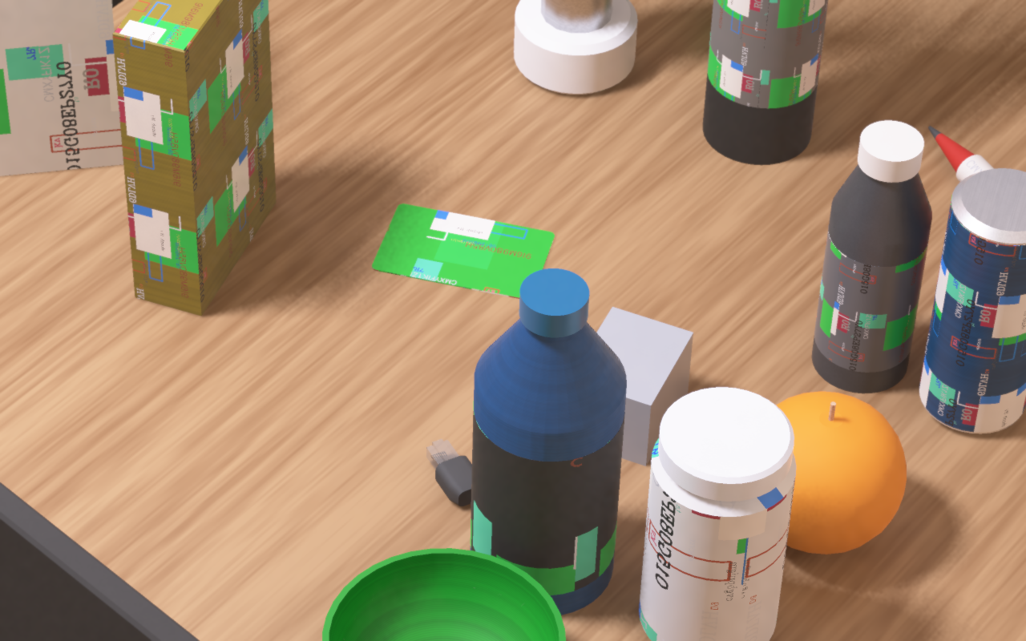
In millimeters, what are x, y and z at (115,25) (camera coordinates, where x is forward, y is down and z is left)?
(1680, -168, 225)

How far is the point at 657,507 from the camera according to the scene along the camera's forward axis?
1.296 metres

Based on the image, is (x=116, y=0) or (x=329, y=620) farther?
(x=116, y=0)

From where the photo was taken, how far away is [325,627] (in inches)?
51.38

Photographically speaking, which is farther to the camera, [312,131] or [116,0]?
[116,0]

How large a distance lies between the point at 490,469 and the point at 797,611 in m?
0.168

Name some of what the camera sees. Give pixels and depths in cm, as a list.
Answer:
- can (980, 308): 140.0 cm

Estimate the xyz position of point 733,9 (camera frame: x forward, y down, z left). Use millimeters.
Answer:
(1544, -162, -115)

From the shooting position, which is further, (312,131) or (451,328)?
(312,131)

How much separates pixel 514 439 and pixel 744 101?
0.353 meters

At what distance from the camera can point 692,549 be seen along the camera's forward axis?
1.292 m

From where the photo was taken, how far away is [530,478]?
51.42 inches

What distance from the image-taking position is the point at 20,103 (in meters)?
1.551

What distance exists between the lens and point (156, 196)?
146.1 cm

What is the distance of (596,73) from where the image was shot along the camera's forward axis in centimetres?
163.3

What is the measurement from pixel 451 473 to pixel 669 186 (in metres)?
0.255

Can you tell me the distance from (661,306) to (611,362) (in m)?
0.225

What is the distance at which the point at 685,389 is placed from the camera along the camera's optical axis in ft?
4.825
